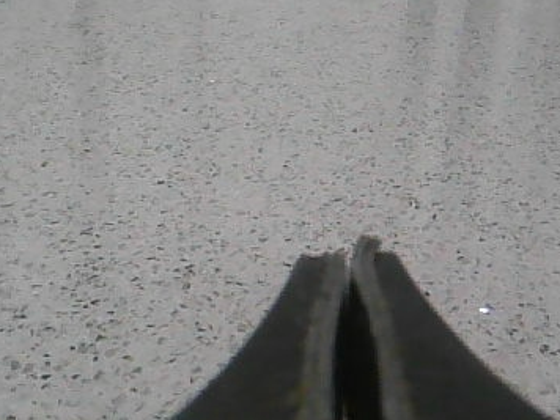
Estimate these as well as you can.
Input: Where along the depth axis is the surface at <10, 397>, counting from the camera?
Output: It's roughly 21.0 centimeters from the lens.
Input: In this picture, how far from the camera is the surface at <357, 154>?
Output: Estimated at 31.8 centimeters.
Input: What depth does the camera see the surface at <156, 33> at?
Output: 44.5 centimeters.
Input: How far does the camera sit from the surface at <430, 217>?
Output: The depth is 27.8 centimeters.
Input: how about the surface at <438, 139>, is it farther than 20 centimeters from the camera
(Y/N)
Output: Y
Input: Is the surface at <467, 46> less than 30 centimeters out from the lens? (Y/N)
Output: N
